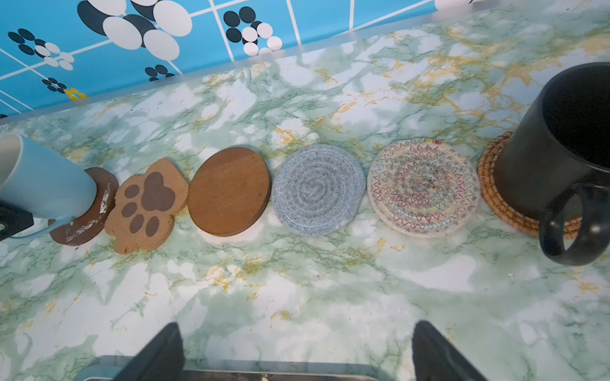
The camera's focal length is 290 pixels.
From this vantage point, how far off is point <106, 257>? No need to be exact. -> 37 cm
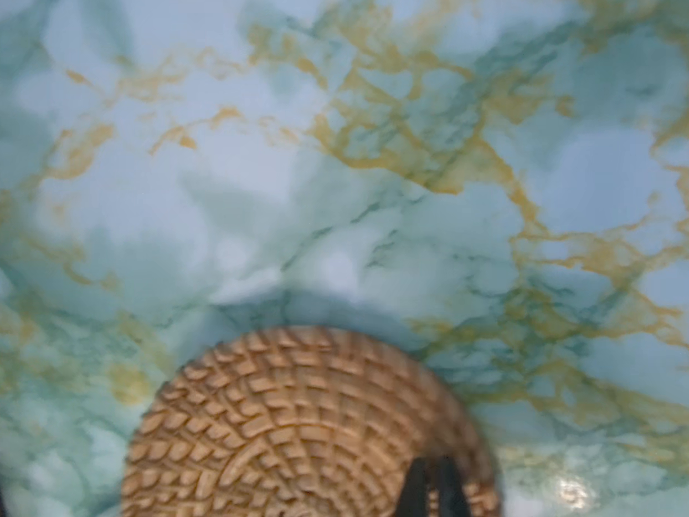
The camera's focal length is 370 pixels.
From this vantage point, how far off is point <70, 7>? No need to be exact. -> 11 cm
